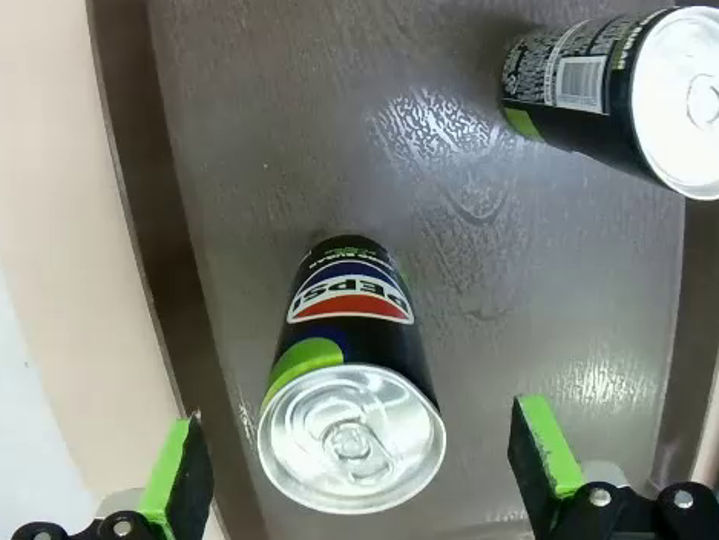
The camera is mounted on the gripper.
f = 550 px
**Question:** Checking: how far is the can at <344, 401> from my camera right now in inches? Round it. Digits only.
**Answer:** 6

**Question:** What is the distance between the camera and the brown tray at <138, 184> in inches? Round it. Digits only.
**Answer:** 9

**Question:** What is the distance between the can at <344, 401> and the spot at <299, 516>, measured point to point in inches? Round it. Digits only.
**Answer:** 8

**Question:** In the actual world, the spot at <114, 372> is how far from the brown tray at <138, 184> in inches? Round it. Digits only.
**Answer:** 4

